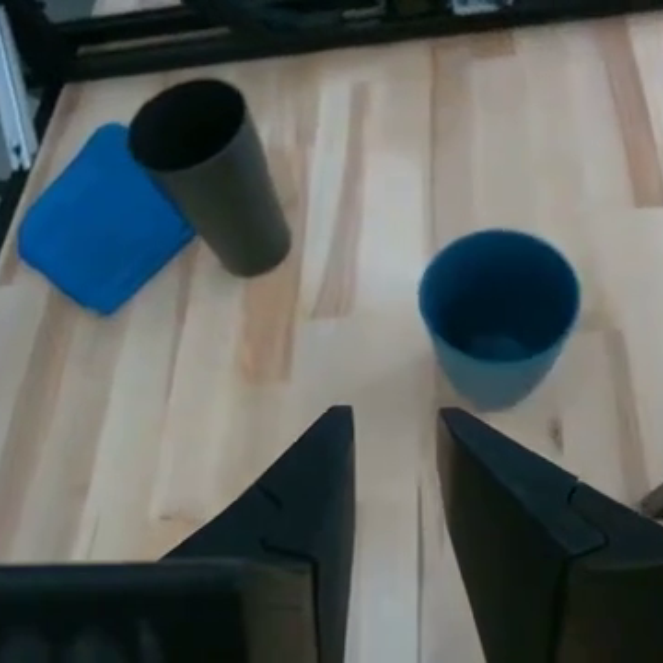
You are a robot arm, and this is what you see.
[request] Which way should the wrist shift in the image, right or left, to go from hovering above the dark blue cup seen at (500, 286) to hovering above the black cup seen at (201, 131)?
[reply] Left
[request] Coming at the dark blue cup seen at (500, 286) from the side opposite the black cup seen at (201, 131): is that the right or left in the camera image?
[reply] Right
